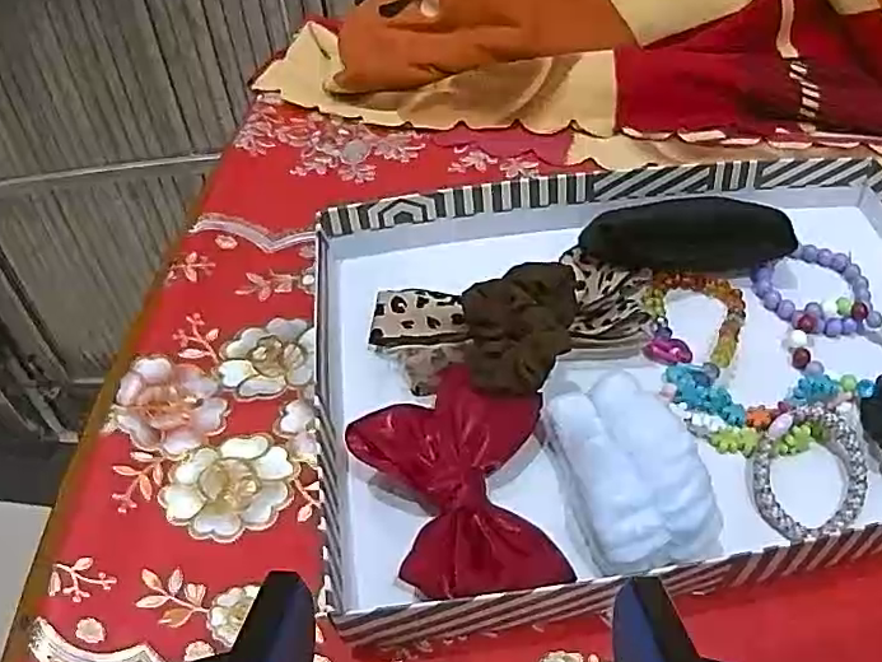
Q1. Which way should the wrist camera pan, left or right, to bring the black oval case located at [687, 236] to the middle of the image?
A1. Right.

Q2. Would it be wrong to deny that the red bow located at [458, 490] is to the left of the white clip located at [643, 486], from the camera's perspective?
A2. Yes.

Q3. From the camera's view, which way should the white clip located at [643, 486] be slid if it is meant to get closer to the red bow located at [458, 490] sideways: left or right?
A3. Left.

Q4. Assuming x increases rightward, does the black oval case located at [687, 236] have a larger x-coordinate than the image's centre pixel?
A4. Yes.

